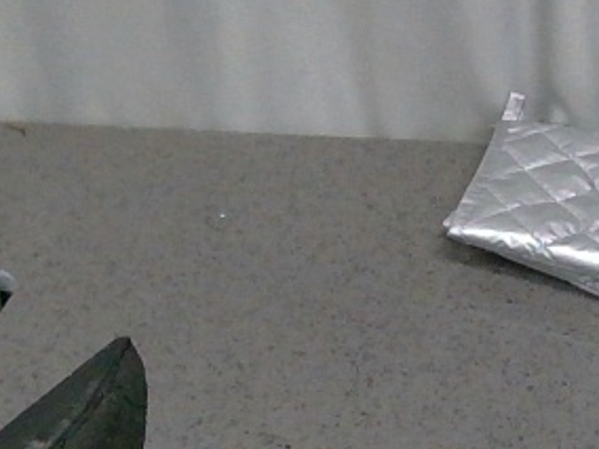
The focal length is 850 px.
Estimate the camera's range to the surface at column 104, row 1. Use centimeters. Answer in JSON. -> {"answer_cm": 63}
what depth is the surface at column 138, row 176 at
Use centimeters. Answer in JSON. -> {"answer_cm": 63}
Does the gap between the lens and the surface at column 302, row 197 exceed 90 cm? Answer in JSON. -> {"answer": false}
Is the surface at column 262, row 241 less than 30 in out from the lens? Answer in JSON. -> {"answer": true}
